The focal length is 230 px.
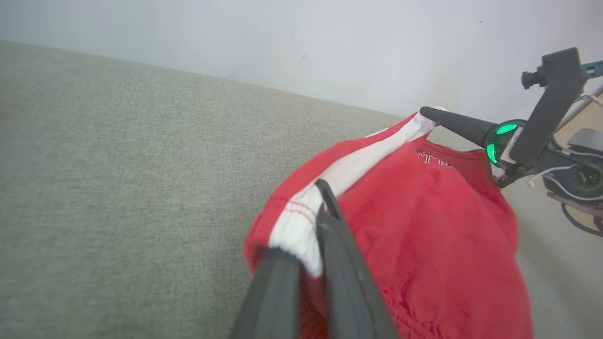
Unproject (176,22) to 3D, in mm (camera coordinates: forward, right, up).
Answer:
(348, -198, 247)

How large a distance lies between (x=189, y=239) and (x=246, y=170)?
0.216 ft

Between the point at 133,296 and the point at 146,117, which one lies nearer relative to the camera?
the point at 133,296

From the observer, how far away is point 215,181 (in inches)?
5.83

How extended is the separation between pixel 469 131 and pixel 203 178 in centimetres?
25.3

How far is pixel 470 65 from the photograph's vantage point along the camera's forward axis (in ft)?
1.899

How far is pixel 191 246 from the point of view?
0.114 meters

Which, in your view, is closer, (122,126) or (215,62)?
(122,126)

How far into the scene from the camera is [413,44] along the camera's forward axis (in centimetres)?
49.4

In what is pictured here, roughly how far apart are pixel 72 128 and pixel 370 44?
0.502 metres

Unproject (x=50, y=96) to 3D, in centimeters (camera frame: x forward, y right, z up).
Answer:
(14.7, -17.5, 5.7)

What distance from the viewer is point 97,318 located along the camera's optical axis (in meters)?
0.082

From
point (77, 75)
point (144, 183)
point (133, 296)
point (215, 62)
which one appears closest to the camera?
point (133, 296)

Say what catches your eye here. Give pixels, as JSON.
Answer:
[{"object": "white hem", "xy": [297, 226]}]

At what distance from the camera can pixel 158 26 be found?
34.3 cm

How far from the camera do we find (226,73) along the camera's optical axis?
0.422m

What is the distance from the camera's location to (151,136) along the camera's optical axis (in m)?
0.155

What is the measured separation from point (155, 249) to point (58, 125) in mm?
108
